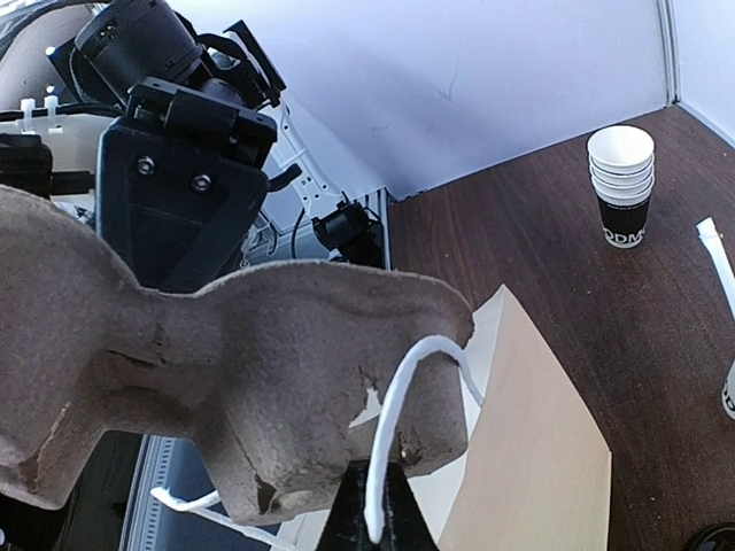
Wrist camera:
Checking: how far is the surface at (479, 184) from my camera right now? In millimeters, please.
Roughly 727 mm.
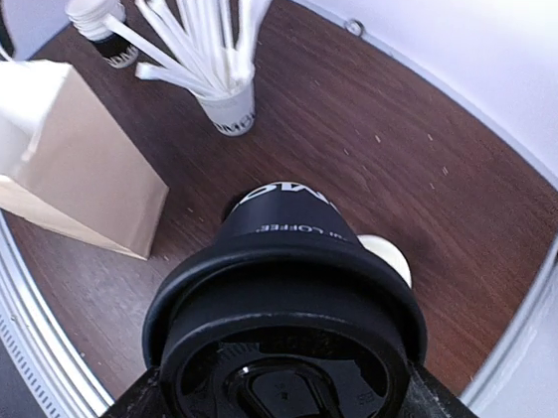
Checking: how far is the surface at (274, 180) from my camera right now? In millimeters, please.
Roughly 470 mm.
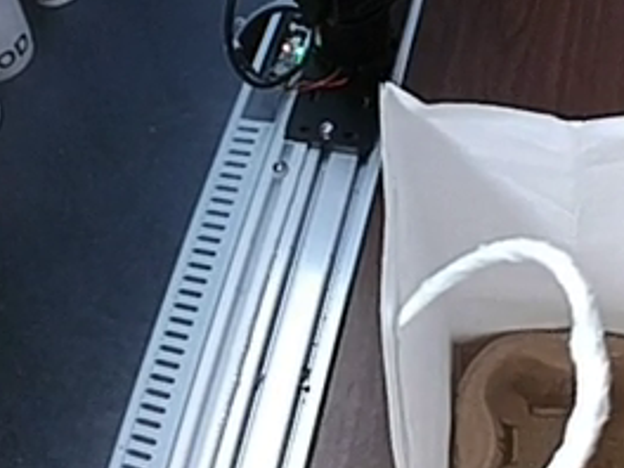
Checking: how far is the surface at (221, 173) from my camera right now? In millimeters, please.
Roughly 617 mm.
